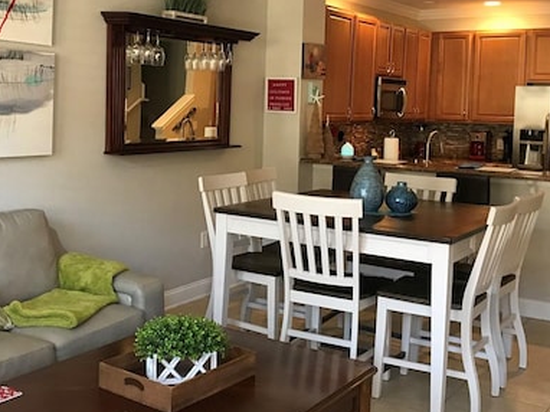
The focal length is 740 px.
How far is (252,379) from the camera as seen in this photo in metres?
2.61

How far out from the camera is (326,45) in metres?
6.20

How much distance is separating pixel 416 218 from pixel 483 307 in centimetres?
55

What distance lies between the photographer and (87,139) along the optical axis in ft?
14.0

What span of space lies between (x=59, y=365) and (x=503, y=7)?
21.2ft

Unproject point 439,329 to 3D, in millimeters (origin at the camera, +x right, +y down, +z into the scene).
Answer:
(728, 544, 3420)

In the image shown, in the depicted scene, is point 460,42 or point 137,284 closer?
point 137,284

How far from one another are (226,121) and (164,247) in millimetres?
1020

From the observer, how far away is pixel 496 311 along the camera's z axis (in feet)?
12.6

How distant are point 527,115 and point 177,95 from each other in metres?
3.85

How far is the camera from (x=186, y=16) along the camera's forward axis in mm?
4717

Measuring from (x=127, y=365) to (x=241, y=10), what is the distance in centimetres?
354

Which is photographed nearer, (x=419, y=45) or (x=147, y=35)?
(x=147, y=35)

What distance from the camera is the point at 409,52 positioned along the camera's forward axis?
7630mm

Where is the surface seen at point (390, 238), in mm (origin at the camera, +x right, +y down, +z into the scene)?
(539, 149, 3551)

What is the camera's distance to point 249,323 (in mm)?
4446

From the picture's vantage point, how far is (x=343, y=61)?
21.5ft

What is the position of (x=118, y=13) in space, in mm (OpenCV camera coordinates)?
(-906, -1115, 4195)

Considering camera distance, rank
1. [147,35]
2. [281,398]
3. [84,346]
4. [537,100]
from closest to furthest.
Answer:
[281,398]
[84,346]
[147,35]
[537,100]

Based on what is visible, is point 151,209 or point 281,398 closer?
point 281,398

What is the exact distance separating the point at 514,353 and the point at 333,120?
276 centimetres

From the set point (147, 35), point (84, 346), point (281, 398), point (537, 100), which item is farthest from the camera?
point (537, 100)

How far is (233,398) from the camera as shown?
245 centimetres
